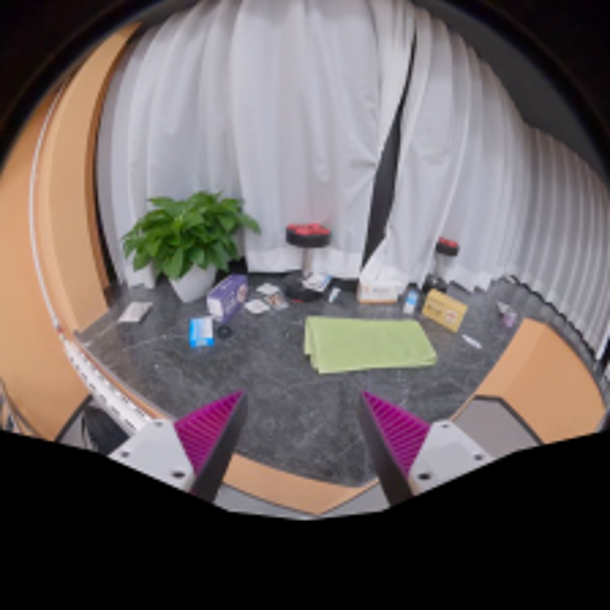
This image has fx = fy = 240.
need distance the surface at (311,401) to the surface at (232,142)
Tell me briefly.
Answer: About 80.2 cm, straight-line.
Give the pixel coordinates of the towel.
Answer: (368,341)
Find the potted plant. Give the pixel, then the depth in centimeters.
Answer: (189,241), 63.8 cm
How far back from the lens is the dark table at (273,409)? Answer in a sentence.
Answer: The dark table at (273,409) sits about 50.5 cm away.
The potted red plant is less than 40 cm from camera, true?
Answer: I can't tell, because I don't see any potted red plant.
